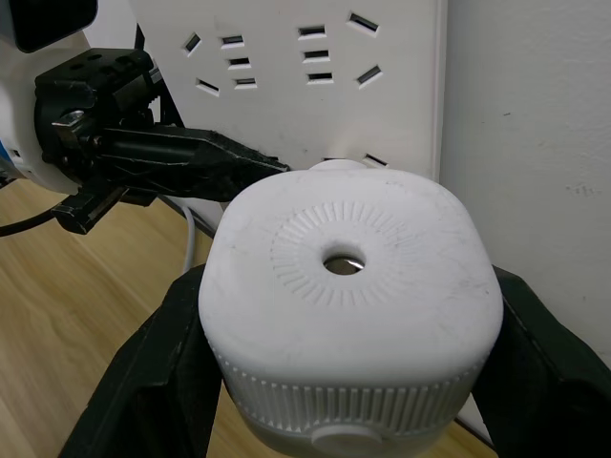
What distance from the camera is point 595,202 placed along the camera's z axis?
13.4cm

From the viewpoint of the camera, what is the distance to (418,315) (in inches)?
2.50

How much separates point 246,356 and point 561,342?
0.053 m

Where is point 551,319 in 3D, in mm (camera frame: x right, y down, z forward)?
(45, 17, 68)

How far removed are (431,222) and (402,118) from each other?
0.047 m

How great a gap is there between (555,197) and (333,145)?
90mm

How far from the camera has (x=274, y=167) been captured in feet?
0.418

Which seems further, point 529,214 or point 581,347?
point 529,214

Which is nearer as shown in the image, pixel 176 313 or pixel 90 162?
pixel 176 313

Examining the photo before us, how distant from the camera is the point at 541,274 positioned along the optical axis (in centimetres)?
16.9

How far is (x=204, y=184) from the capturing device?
0.137 m

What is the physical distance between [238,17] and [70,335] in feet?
1.256

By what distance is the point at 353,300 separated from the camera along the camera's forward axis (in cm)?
6.6

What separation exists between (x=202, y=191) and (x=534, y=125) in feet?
0.399

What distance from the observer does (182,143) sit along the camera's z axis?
13.4 cm

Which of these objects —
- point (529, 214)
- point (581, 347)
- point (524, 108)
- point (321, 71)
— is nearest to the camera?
point (581, 347)

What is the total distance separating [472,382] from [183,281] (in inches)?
2.36

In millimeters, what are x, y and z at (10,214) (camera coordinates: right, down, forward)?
(-393, -16, 486)

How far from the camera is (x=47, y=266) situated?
1.394 feet

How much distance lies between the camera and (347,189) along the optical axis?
86 millimetres

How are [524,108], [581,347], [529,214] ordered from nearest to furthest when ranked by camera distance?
[581,347]
[524,108]
[529,214]

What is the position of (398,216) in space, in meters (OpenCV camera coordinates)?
(0.019, -0.002, 0.080)

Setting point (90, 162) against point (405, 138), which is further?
point (90, 162)
